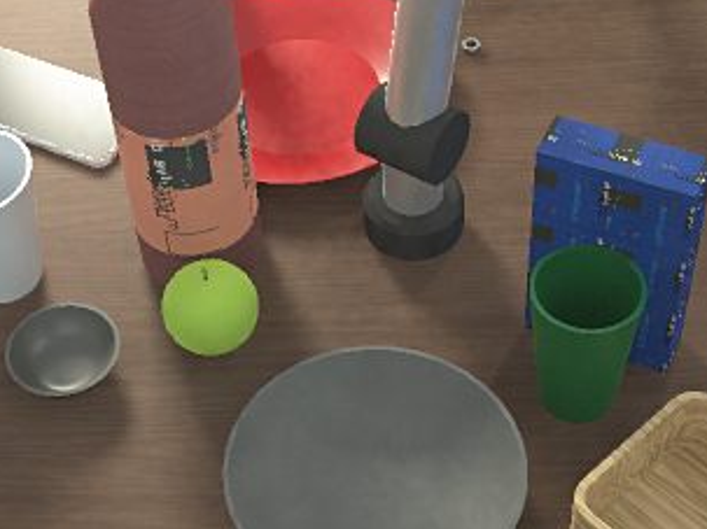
which nearer the bottle at 176,92 vs the spot at pixel 484,19: bottle at 176,92
which nearer the spot at pixel 78,99 vs the spot at pixel 201,154: spot at pixel 201,154
distance from the spot at pixel 484,19 to the spot at pixel 78,99 (inches): 12.9
the spot at pixel 402,180 camera range (inches): 42.5
